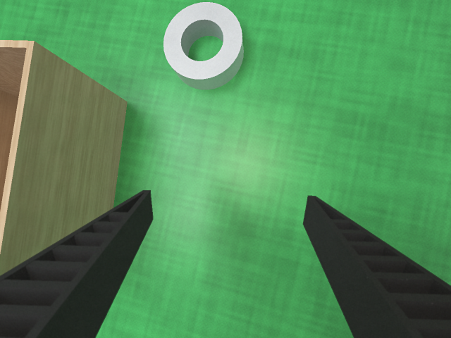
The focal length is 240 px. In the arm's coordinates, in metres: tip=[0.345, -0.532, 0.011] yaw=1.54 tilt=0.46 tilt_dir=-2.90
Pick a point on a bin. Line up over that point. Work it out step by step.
Bin: at (52, 149)
Spot straight below the gripper: (238, 200)
Offset right in the image: about -0.100 m
Offset up in the image: about 0.028 m
Image right, in the arm's axes = (cos(yaw), sin(yaw)) = (cos(1.54), sin(1.54)) = (0.031, 1.000)
Image up, in the arm's axes = (-sin(yaw), cos(yaw)) = (-1.000, 0.031)
Move = offset right * image right + offset up * image up = -0.100 * (0.031, 1.000) + 0.028 * (-1.000, 0.031) = (-0.031, -0.099) m
New position = tip + move = (0.345, -0.532) + (-0.031, -0.099) = (0.314, -0.631) m
Distance to move = sqrt((-0.031)^2 + (-0.099)^2) = 0.104 m
Lined up already (within 0.02 m)? 0.104 >= 0.02, so no
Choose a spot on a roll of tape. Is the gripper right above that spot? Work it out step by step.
Roll of tape: at (196, 28)
Spot straight below the gripper: (238, 200)
Offset right in the image: about -0.035 m
Offset up in the image: about 0.131 m
Image right, in the arm's axes = (cos(yaw), sin(yaw)) = (cos(1.54), sin(1.54)) = (0.031, 1.000)
Image up, in the arm's axes = (-sin(yaw), cos(yaw)) = (-1.000, 0.031)
Move = offset right * image right + offset up * image up = -0.035 * (0.031, 1.000) + 0.131 * (-1.000, 0.031) = (-0.132, -0.031) m
New position = tip + move = (0.345, -0.532) + (-0.132, -0.031) = (0.213, -0.563) m
Distance to move = sqrt((-0.132)^2 + (-0.031)^2) = 0.136 m
Lined up (within 0.02 m)? 0.136 >= 0.02, so no
